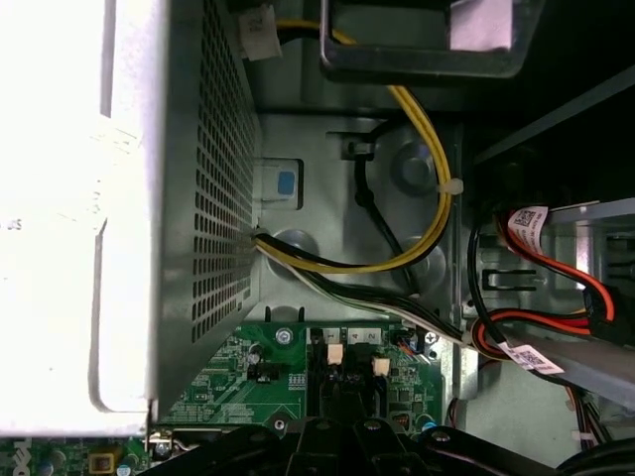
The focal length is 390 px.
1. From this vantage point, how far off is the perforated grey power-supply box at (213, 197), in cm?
8.9cm
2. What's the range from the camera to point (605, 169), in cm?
11.8cm
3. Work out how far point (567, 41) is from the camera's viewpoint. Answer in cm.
12.2cm
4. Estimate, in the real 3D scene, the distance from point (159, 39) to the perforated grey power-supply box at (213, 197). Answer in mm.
40mm
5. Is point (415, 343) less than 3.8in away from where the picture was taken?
nope
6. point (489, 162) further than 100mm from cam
yep
